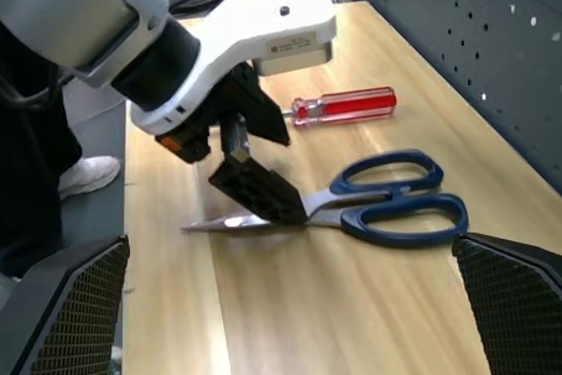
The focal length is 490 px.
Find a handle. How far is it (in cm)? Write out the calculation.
Location: (355, 219)
Edge pixels: (341, 227), (468, 218)
Apparent span = √((468 − 341)² + (227 − 218)²) = 127 px
Physical span ≈ 8.0 cm
Distance from the camera = focal length × physical span ÷ apparent span = 490 × 8.0 ÷ 127 = 30.9 cm
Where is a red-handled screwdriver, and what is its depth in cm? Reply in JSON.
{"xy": [369, 104], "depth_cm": 40.0}
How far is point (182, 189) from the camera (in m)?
0.353
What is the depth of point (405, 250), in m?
0.300
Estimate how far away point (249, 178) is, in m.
0.282
